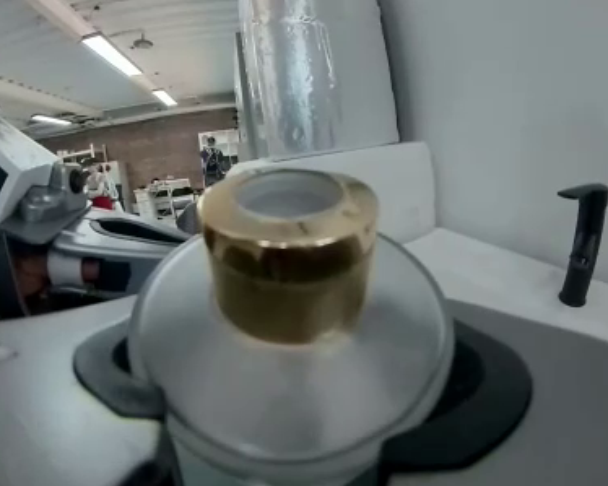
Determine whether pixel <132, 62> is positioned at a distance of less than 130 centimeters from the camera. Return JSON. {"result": false}
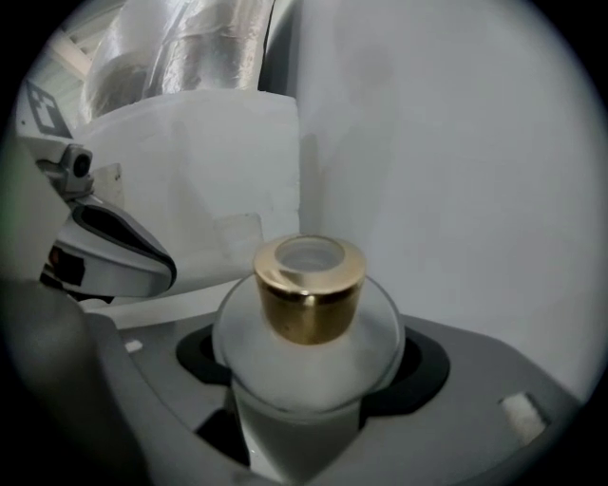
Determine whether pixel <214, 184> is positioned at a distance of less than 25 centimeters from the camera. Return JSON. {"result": true}
